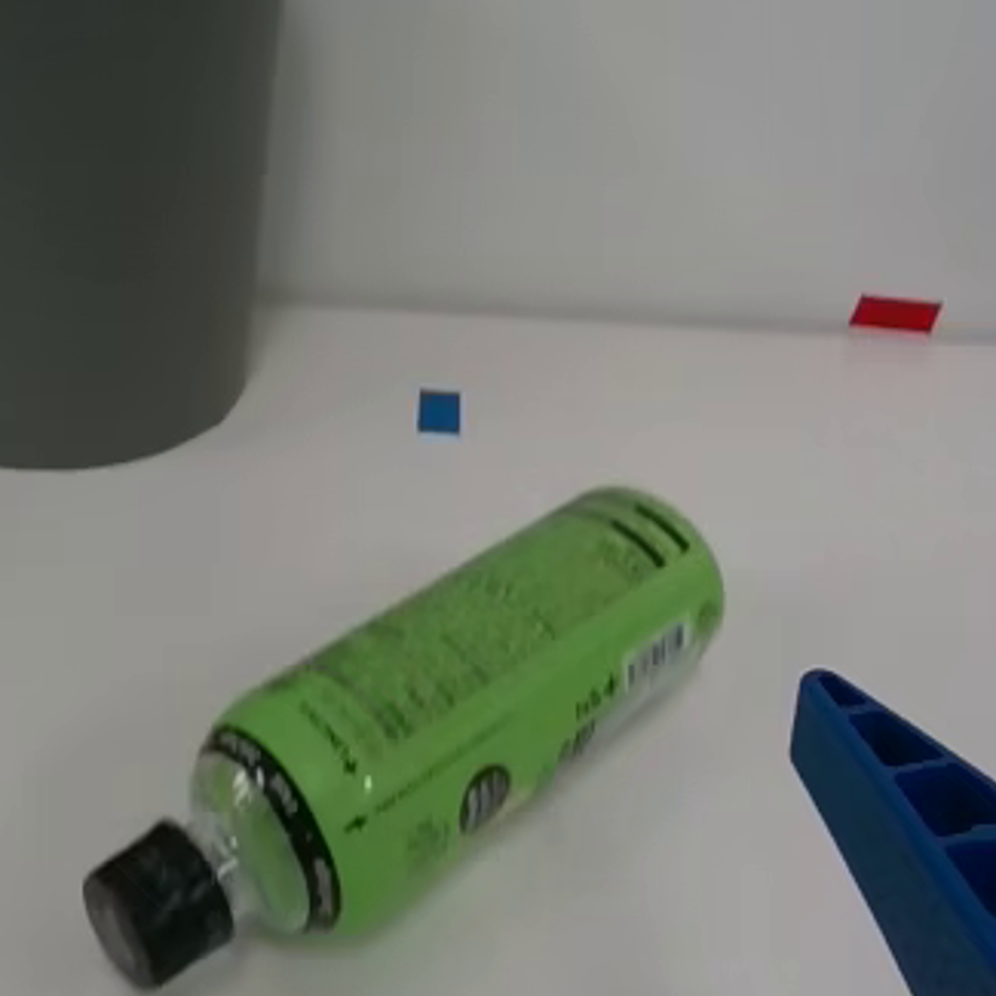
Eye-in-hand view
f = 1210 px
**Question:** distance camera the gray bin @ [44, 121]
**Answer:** Estimated at 41.0 cm.

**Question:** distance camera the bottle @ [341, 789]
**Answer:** Estimated at 28.0 cm.

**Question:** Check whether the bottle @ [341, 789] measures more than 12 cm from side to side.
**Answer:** nope

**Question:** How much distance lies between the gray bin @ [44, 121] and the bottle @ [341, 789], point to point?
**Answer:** My estimate is 24.7 cm.

